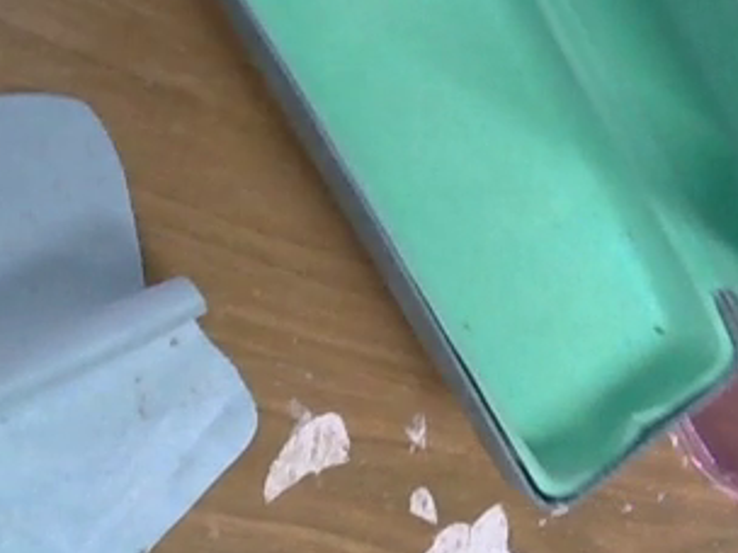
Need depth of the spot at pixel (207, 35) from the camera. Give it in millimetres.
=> roughly 231 millimetres
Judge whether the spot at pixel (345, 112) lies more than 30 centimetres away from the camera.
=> no
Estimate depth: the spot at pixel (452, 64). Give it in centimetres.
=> roughly 22 centimetres
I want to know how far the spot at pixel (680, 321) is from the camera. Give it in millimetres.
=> roughly 236 millimetres
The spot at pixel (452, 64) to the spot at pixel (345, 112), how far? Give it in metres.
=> roughly 0.03 metres
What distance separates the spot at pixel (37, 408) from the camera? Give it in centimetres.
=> roughly 19 centimetres
